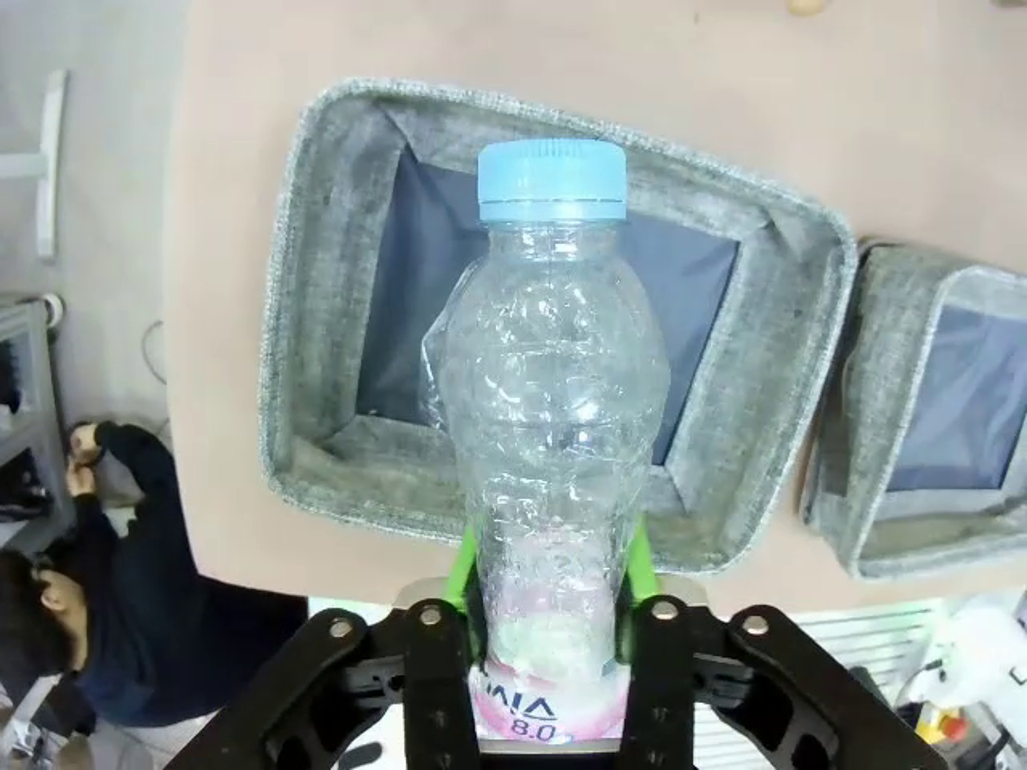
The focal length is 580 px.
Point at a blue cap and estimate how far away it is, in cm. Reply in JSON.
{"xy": [533, 180], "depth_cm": 10.1}
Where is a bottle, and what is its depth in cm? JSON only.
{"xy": [554, 372], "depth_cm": 10.4}
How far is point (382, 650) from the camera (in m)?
0.100
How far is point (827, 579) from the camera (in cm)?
43.4
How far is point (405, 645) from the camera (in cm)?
10.0
